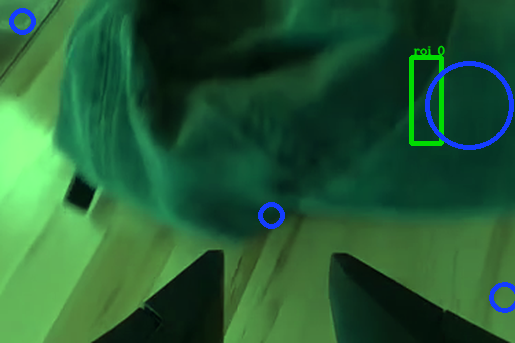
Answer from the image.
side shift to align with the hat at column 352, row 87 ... 30 mm to the right
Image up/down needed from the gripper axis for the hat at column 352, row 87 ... up
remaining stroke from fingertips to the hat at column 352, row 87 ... 74 mm
